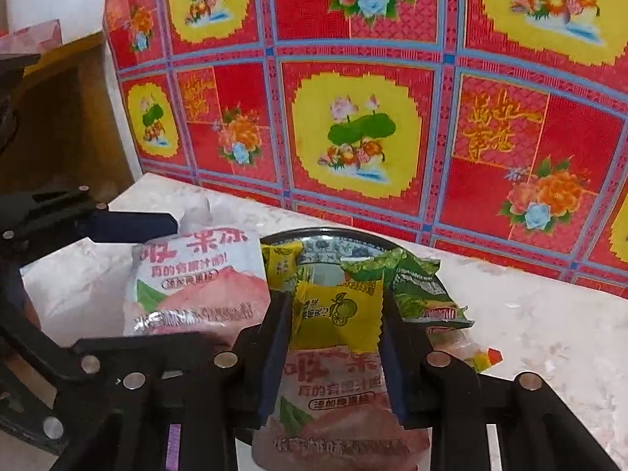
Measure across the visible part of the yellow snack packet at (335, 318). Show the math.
Physical size ≈ 2.2 cm
Edge pixels: (334, 346), (338, 285)
Size in pixels = sqrt((338 - 334)^2 + (346 - 285)^2) = 61 px
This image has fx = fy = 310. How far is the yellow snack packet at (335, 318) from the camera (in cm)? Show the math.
Distance from the camera = focal length * physical size / size in pixels = 310 * 2.2 / 61 = 11.2 cm
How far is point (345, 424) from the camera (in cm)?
9.7
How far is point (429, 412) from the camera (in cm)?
6.4
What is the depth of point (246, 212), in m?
0.302
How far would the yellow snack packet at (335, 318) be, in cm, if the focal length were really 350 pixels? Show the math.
Distance from the camera = focal length * physical size / size in pixels = 350 * 2.2 / 61 = 12.6 cm
